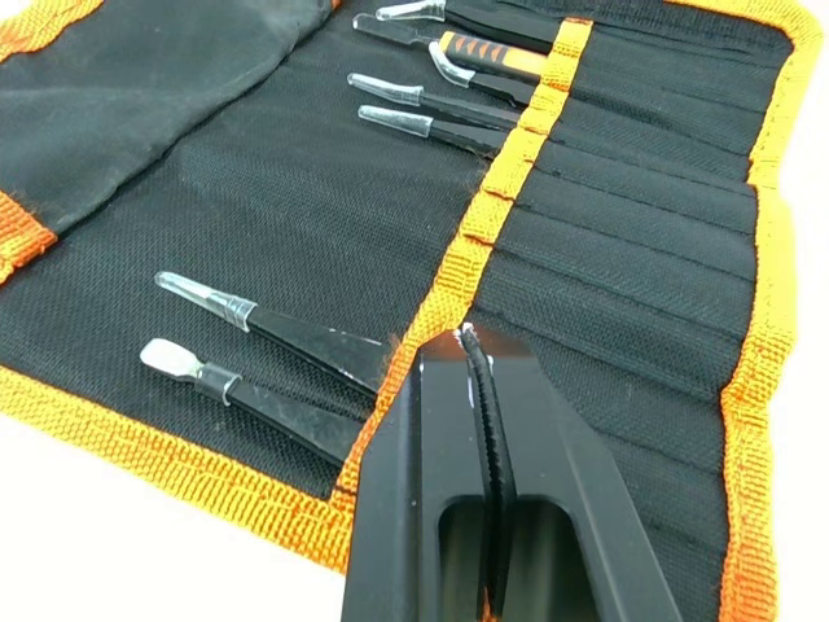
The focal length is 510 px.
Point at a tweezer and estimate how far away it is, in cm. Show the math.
Pixel: (494, 117)
Endpoints: (347, 77), (514, 124)
Size in pixels = √((514 - 347)² + (124 - 77)²) = 173 px
True size ≈ 5.6 cm
Depth = focal length · true size / size in pixels = 510 · 5.6 / 173 = 16.5 cm
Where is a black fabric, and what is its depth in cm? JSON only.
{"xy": [312, 213], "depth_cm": 13.0}
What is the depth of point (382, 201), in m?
0.134
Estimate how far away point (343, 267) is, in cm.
12.2
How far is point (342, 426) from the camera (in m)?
0.100
